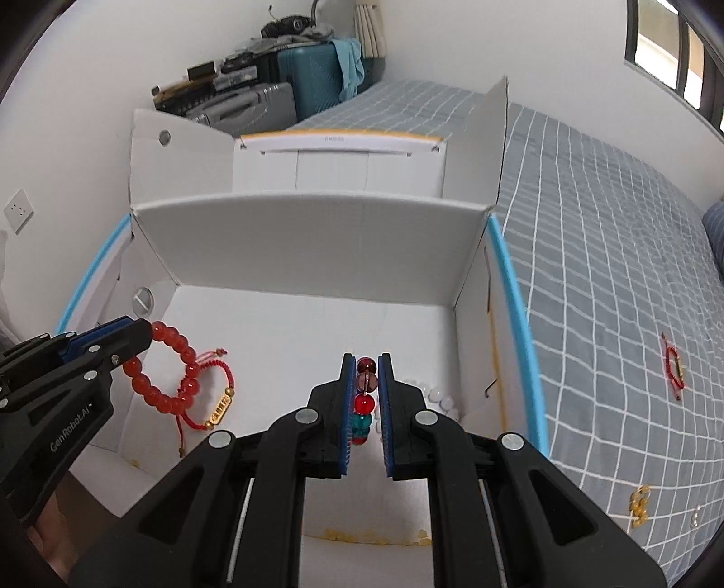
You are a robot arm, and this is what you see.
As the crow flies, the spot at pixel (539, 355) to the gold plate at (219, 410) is 30.5 centimeters.
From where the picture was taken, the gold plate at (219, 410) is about 20.4 centimeters away.
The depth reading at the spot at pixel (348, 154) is 38.8 centimeters.
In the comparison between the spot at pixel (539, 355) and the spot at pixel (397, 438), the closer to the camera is the spot at pixel (397, 438).
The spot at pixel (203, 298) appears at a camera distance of 28.0 centimeters.
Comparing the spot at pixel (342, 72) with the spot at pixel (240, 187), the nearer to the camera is the spot at pixel (240, 187).
